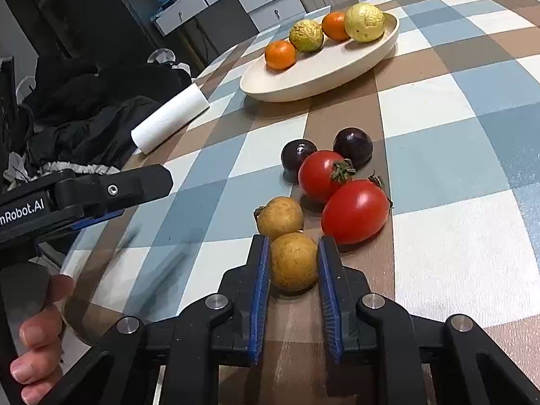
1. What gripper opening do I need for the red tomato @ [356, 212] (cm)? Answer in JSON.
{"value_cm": 3.5}
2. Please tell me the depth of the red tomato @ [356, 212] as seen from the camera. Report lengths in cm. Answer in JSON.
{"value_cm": 13.2}
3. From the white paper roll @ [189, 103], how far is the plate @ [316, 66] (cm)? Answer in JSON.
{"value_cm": 19.3}
